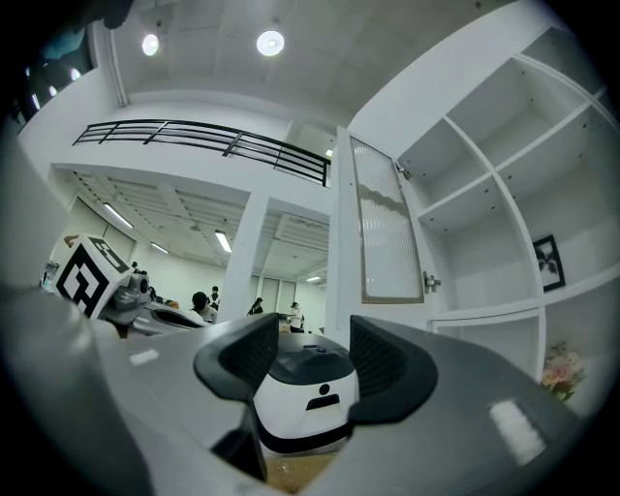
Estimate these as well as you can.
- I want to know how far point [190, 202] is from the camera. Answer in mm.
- 2003 millimeters
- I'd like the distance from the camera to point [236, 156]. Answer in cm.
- 179.7 centimeters
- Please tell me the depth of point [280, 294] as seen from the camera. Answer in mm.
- 5691 millimeters
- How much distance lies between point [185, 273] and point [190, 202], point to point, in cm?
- 418.1 centimeters
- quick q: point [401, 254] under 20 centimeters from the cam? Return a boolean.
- False
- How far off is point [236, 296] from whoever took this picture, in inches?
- 44.3 inches
